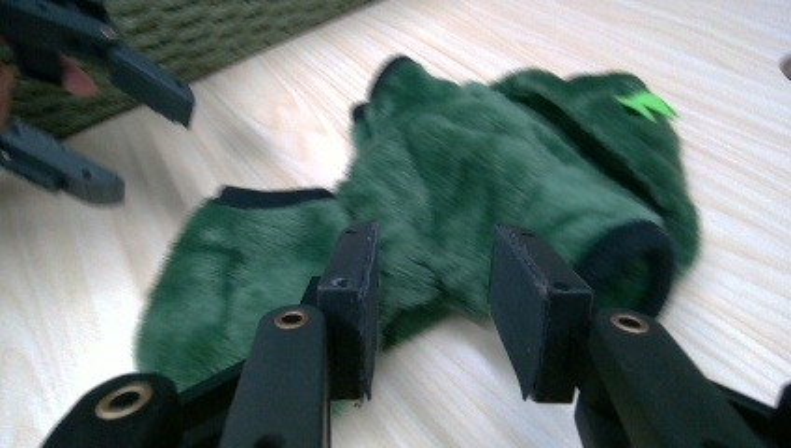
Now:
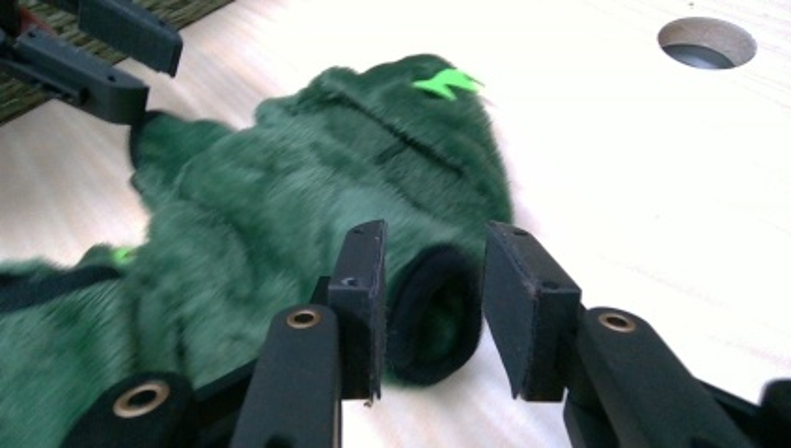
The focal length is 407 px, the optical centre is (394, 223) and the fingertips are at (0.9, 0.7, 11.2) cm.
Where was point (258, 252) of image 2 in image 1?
[439, 199]
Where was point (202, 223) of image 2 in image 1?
[396, 165]
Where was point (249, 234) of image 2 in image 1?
[432, 182]
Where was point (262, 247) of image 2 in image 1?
[442, 195]
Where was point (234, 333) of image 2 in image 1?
[418, 260]
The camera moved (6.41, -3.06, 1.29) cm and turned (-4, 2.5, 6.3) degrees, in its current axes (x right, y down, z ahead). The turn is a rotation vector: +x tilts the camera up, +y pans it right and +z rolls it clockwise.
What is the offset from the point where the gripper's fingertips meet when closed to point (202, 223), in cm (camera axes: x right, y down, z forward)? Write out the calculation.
Match in image 1: (396, 165)
Lens distortion: small
Corrected for the turn = (396, 165) rotated by (4, -2.5, -6.3) degrees = (370, 137)
Parallax in x = 370 - 202 = 168 px
Pixels from centre = 370 - 394 = -24 px
Depth = (focal length * move right - pixels from centre * move ahead) / parallax = (407 * 6.41 - (-24) * 1.29) / 168 = (2608.87 - (-30.96)) / 168 = 2639.83 / 168 = 15.7 cm
Right of the camera = (x - centre x) * depth / focal length = (202 - 394) * 15.7 / 407 = -7.4 cm
Down from the camera = (y - centre y) * depth / focal length = (223 - 223) * 15.7 / 407 = 0.0 cm
From the fingertips = (right, down, depth) - fingertips = (-7.4, 0.0, 15.7) - (0.9, 0.7, 11.2) = (-8.3, -0.7, 4.5) cm
Between the fingers? no
